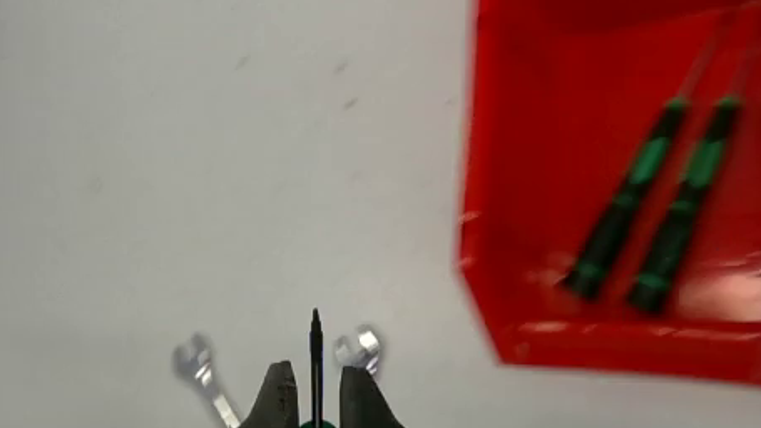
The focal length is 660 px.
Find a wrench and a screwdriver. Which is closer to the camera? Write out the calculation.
Wrench: at (193, 360), depth ≈ 46.6 cm
Screwdriver: at (609, 234), depth ≈ 29.4 cm
Depths: 29.4 < 46.6
Closer: screwdriver
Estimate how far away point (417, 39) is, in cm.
39.0
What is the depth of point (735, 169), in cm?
27.7
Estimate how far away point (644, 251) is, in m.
0.294
